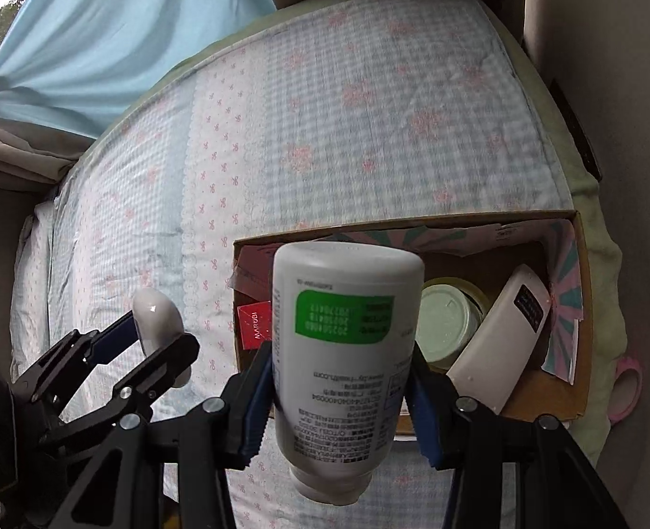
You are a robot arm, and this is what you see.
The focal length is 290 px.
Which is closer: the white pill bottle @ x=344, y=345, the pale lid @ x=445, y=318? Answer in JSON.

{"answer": "white pill bottle"}

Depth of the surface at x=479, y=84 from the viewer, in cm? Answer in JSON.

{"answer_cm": 29.1}

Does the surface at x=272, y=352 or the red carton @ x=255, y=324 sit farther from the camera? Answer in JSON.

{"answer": "red carton @ x=255, y=324"}

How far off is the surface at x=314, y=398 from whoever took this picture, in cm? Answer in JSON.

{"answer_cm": 8.1}

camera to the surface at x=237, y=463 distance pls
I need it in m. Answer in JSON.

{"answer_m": 0.063}

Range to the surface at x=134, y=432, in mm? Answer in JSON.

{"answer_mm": 61}

